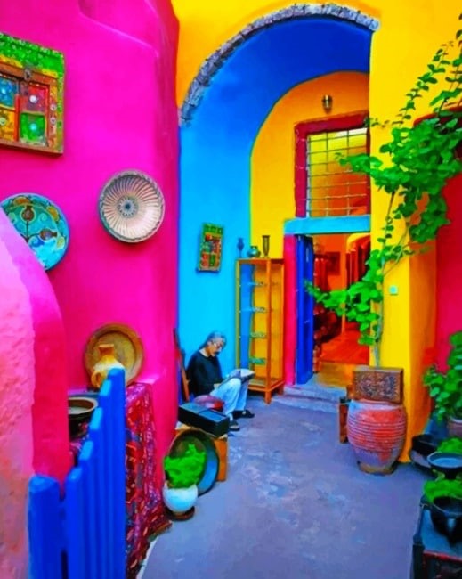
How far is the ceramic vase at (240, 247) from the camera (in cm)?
574.2
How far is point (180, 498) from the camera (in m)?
2.900
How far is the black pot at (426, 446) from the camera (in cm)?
352.3
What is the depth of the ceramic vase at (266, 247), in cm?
561.7
